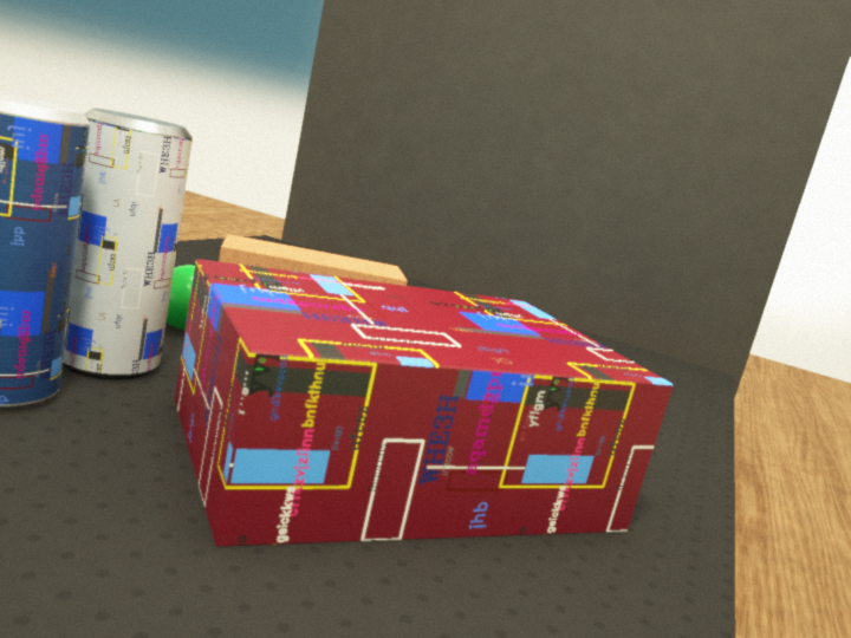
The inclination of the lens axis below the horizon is 13°.
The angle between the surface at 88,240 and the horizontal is 90°.
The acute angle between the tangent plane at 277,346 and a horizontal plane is 1°.
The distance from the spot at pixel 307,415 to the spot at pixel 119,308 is 6.4 inches.
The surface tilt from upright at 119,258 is 0°.
